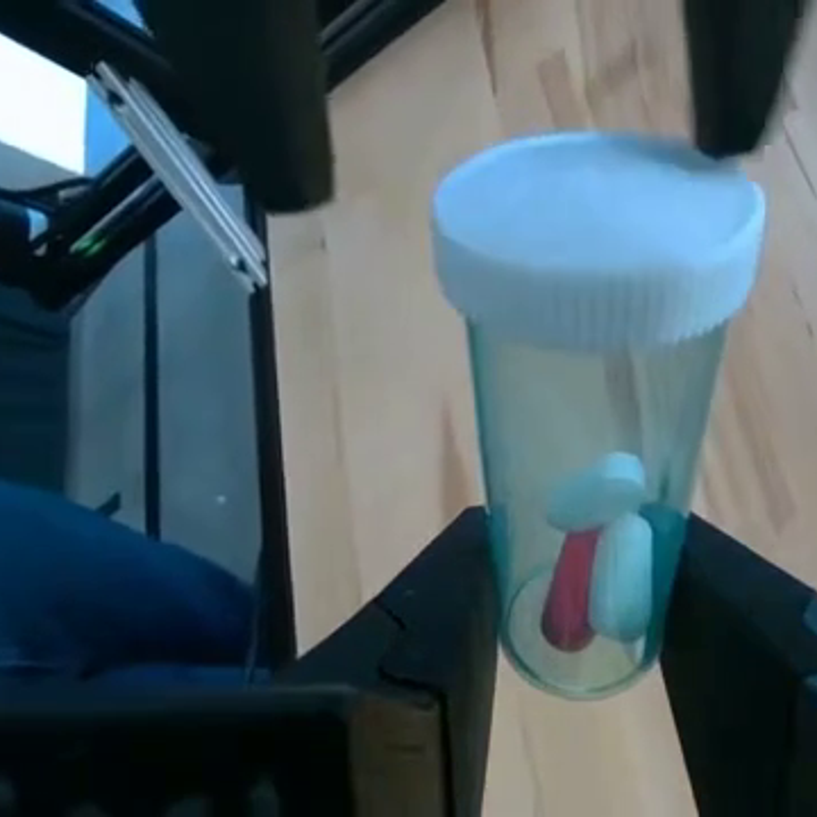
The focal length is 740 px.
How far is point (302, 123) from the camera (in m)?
0.077
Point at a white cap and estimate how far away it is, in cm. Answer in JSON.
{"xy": [595, 225], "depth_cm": 6.2}
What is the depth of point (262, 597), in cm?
40.9
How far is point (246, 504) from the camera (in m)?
1.712
